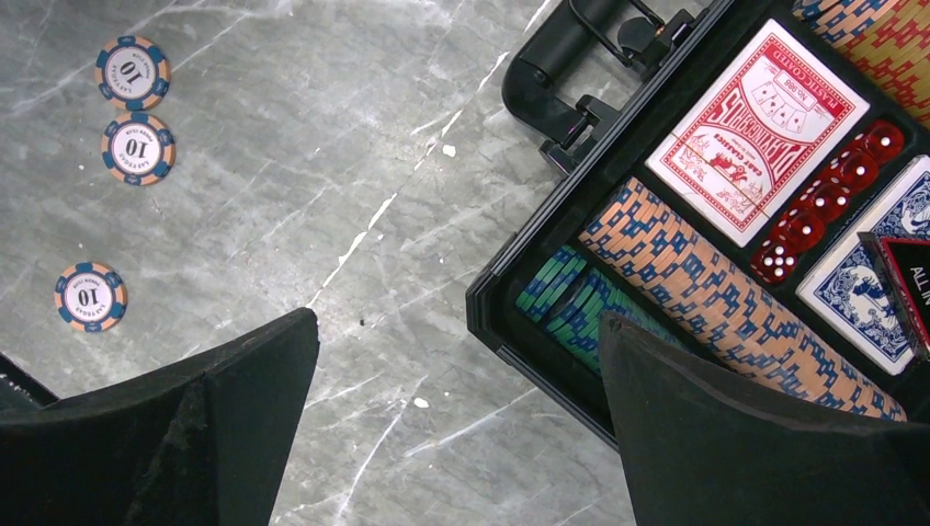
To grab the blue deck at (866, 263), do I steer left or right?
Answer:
right
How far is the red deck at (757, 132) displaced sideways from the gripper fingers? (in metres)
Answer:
right: 0.143 metres
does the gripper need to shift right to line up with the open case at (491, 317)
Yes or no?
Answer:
yes
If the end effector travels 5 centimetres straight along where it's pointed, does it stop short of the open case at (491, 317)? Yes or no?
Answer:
no
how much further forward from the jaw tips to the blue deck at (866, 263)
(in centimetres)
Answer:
6.9 centimetres
